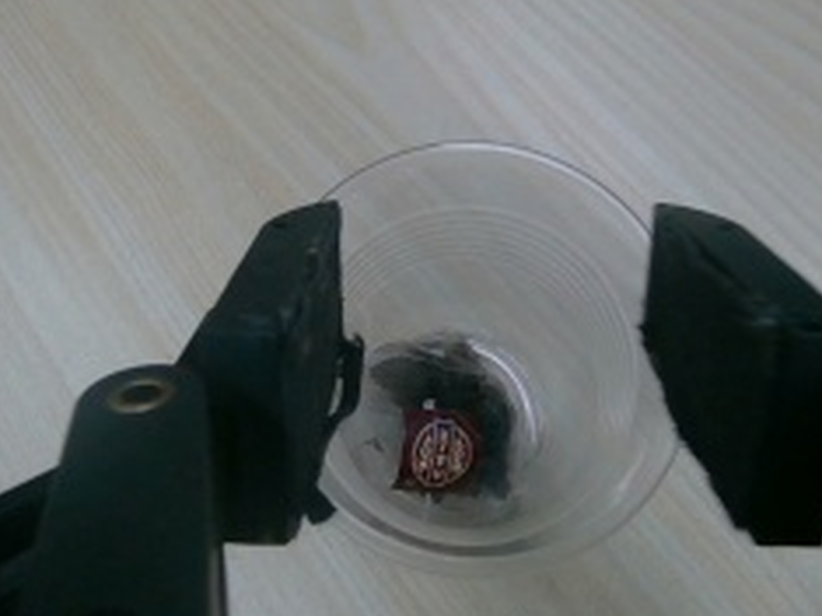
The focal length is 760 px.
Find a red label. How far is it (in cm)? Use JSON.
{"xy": [438, 456], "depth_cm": 17.3}
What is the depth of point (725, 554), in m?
0.194
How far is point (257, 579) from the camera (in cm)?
19.3
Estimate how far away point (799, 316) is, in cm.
7.2
